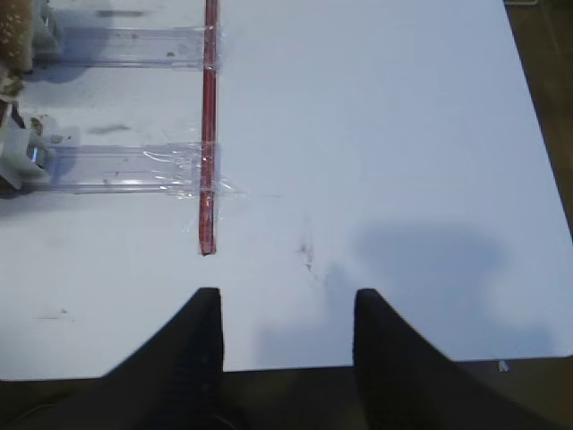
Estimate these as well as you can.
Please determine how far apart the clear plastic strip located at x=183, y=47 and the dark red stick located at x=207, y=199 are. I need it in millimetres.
~135 mm

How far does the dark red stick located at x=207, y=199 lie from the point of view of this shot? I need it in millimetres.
~317 mm

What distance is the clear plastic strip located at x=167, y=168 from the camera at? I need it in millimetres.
~323 mm

